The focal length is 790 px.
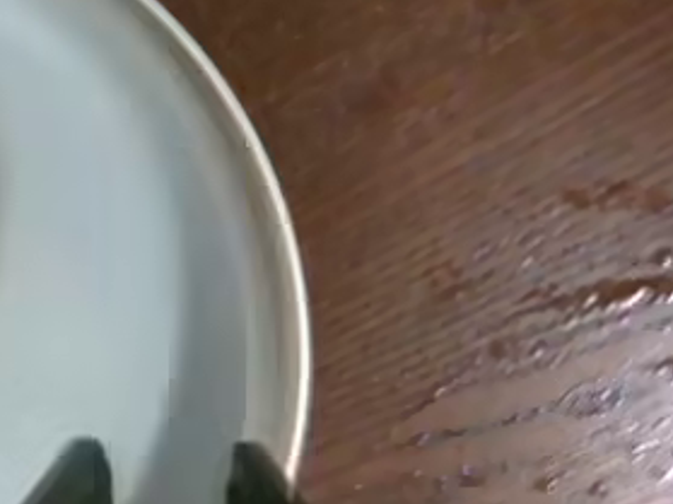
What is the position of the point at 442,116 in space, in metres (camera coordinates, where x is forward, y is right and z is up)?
(0.176, 0.022, 0.029)

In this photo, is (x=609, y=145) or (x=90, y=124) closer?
(x=90, y=124)

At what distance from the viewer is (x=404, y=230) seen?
7.03 inches

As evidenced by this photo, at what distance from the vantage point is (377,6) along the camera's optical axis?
0.171m

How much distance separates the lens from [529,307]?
18.5cm

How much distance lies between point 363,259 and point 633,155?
0.199ft

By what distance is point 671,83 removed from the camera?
0.181 m

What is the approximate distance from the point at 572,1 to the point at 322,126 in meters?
0.059

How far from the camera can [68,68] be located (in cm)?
15.1

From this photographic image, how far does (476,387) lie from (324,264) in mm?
43

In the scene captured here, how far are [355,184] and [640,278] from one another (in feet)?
0.210

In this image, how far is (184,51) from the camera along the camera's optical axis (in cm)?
15.2

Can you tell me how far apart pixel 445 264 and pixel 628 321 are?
4.1 centimetres

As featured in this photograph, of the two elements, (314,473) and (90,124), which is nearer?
(90,124)

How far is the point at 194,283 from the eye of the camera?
0.543 ft

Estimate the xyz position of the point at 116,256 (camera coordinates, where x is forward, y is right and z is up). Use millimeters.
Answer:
(163, -47, -1)

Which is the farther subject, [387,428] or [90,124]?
[387,428]

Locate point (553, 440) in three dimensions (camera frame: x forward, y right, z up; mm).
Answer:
(190, 46, -41)

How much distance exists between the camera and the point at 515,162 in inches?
7.06

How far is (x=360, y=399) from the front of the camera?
0.183 metres

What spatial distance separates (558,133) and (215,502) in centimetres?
10.8
